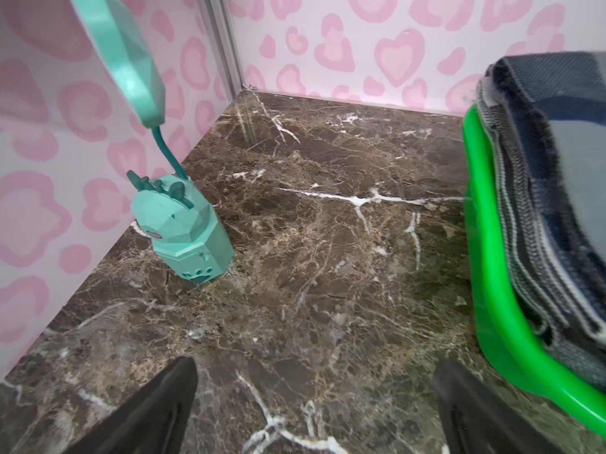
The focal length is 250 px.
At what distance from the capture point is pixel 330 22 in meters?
0.380

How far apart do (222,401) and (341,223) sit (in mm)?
191

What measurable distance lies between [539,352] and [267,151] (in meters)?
0.347

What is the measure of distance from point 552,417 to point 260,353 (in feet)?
0.737

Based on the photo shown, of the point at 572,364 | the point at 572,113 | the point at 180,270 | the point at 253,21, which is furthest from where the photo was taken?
the point at 253,21

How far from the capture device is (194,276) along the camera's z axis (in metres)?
0.250

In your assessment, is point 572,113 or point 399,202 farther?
point 399,202

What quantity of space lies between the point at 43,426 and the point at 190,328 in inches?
4.71

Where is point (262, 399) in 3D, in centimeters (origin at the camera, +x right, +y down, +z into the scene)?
(-3.2, 12.8, 20.3)

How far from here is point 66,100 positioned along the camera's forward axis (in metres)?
0.289

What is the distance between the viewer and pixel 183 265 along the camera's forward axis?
23.5 cm

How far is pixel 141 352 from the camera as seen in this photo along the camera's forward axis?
9.16 inches

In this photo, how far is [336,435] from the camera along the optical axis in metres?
0.185

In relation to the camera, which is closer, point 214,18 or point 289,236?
point 289,236

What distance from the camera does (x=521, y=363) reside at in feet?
0.397

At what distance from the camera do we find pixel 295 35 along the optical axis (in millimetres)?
408

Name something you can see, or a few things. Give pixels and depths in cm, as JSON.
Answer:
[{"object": "teal lamp", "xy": [179, 235], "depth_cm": 21.0}]

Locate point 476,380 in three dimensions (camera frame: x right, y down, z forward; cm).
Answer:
(5.2, 4.4, 7.4)
